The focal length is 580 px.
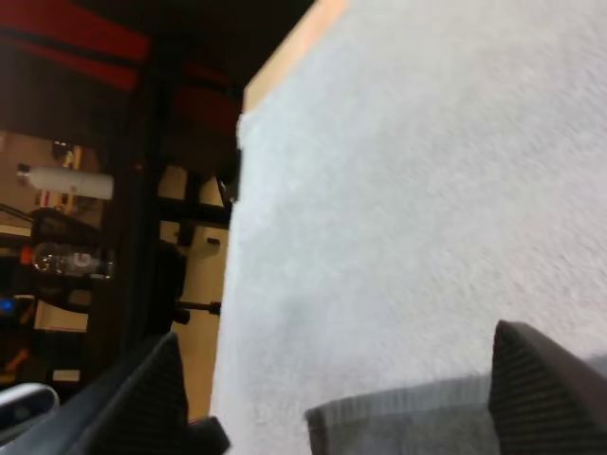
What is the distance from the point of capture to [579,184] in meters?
0.25

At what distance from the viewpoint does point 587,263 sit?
0.24m

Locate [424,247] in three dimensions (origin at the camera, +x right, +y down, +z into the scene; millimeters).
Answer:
(67, 7, 340)

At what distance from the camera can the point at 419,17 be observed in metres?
0.38

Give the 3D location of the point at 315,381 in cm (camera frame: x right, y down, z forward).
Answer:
(0.4, 10.9, 43.5)

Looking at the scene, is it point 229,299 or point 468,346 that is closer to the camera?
point 468,346

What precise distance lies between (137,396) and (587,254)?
0.674 feet

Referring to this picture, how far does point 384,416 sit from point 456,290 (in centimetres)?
9.6

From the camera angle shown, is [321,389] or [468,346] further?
[321,389]

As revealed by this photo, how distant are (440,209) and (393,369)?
0.10 meters

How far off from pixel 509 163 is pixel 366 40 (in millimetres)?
197

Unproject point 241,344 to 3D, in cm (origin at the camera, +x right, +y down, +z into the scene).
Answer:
(-6.9, 10.8, 57.8)

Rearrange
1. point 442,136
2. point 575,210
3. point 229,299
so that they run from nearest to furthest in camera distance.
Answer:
point 575,210, point 442,136, point 229,299

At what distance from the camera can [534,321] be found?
26.0 cm

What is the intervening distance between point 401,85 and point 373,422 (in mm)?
219

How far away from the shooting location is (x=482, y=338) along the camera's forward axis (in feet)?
0.94

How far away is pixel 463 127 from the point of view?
1.060 feet

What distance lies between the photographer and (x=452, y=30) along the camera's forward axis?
34.4cm

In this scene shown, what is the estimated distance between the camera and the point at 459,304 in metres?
0.31

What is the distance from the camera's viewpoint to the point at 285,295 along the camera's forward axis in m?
0.51

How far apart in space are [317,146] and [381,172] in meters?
0.11

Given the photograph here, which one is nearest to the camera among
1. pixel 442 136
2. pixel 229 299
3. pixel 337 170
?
pixel 442 136

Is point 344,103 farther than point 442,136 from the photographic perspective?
Yes
